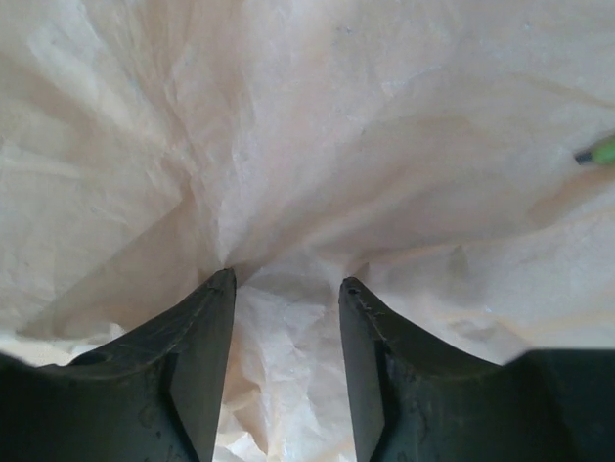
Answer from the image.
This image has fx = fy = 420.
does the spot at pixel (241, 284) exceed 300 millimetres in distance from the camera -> no
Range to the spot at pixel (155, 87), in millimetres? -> Roughly 112 millimetres.
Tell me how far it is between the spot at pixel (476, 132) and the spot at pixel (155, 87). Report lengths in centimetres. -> The distance is about 8.7 centimetres.
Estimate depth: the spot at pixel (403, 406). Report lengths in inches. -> The camera is 2.6 inches from the spot at pixel (403, 406).
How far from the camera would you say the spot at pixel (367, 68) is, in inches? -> 4.3 inches or so.
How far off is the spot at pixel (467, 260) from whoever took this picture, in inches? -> That's 5.2 inches.
